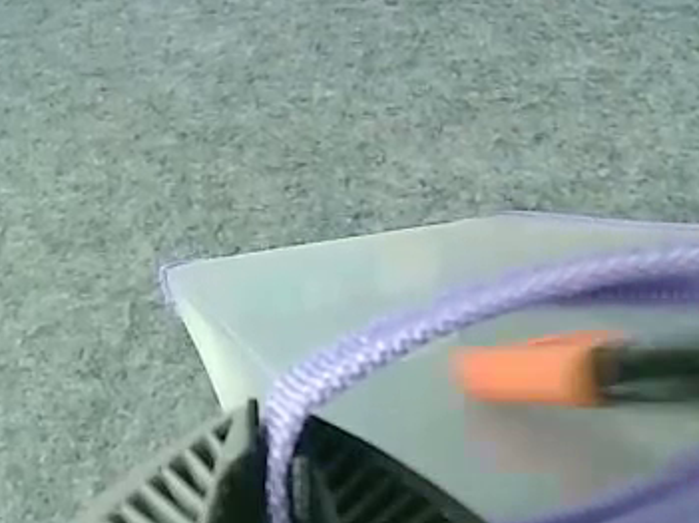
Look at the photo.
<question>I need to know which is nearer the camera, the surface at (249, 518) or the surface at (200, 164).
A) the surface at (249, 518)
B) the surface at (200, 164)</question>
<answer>A) the surface at (249, 518)</answer>
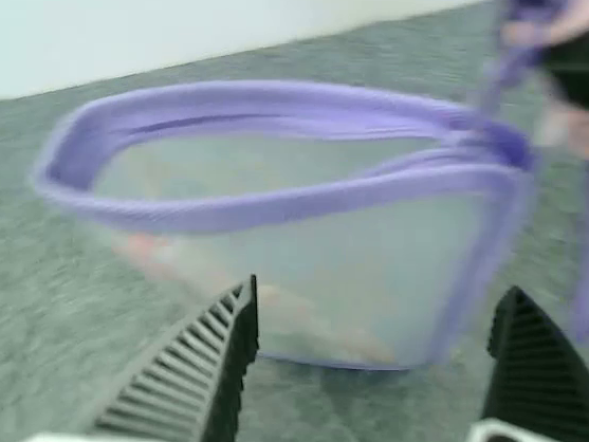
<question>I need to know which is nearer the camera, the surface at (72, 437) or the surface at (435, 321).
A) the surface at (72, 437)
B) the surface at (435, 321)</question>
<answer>A) the surface at (72, 437)</answer>
